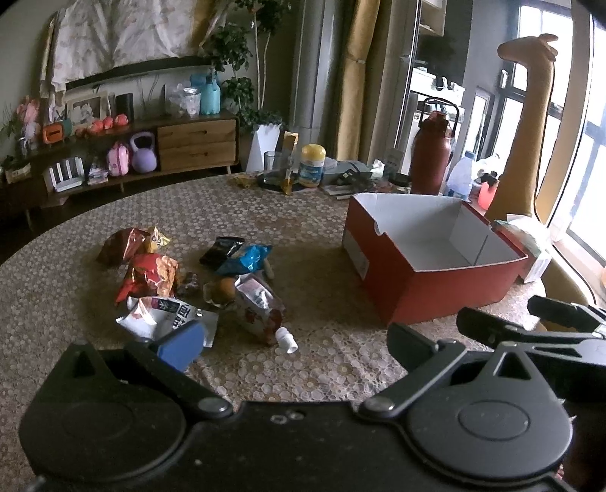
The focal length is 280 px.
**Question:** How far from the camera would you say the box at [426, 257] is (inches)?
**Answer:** about 20.4 inches

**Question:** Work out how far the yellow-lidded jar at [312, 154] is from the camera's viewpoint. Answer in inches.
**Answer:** about 26.3 inches

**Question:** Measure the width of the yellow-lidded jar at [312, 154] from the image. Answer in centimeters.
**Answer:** about 5.9 centimeters

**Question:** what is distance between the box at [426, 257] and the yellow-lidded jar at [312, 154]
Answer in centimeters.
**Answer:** about 36.6 centimeters

